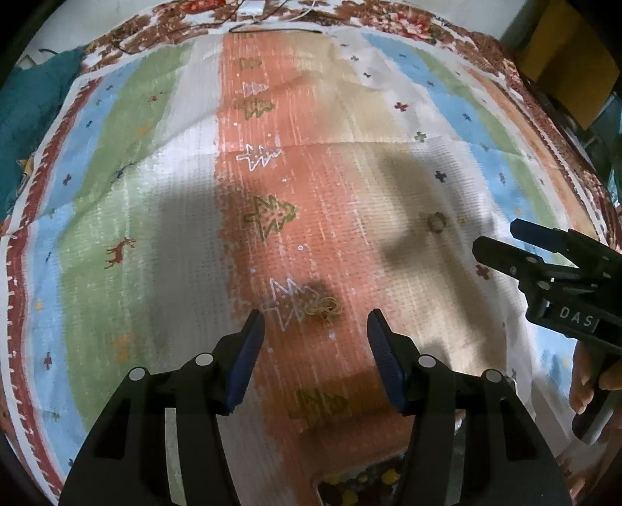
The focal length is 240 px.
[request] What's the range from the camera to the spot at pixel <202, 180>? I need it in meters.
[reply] It's about 0.187 m away.
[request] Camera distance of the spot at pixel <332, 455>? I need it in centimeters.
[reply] Maybe 12.9 cm.
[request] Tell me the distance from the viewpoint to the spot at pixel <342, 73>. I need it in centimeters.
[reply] 28.6 cm, roughly.
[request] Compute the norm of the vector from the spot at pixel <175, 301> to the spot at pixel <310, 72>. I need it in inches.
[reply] That's roughly 13.2 in.
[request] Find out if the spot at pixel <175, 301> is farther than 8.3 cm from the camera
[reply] yep
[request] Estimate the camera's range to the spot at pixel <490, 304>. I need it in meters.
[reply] The spot at pixel <490, 304> sits about 0.184 m away.
